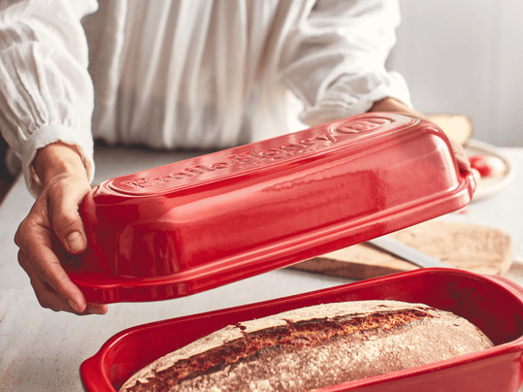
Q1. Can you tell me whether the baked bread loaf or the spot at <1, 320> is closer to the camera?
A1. The baked bread loaf is the nearer one.

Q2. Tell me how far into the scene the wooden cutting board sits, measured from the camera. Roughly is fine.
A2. 1104 millimeters.

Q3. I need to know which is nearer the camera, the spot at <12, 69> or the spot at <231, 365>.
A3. Should be the spot at <231, 365>.

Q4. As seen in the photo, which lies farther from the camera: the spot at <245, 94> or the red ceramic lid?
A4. The spot at <245, 94> is farther.

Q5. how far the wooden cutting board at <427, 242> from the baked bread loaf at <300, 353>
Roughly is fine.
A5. Best guess: 398 millimeters.

